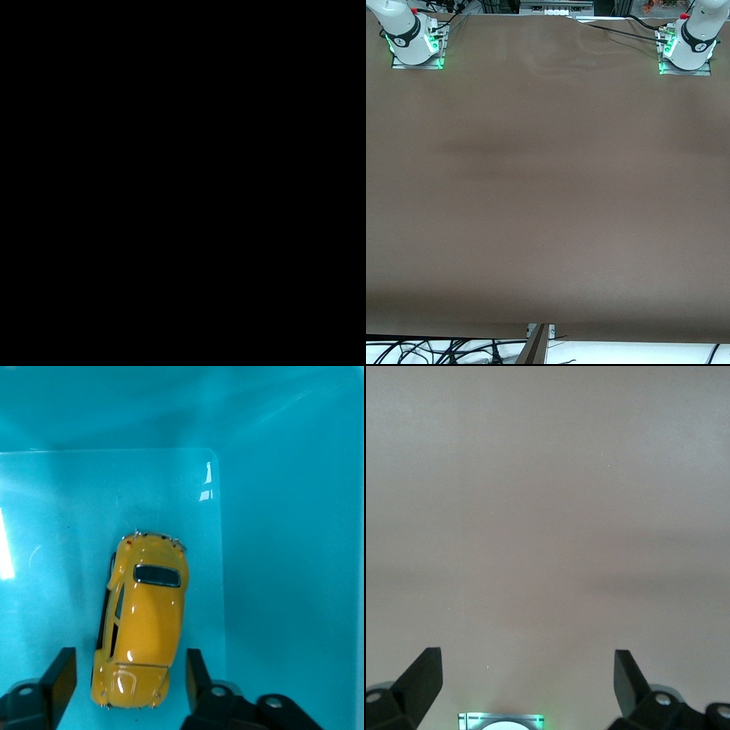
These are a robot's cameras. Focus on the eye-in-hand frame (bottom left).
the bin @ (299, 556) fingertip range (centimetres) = 10.4
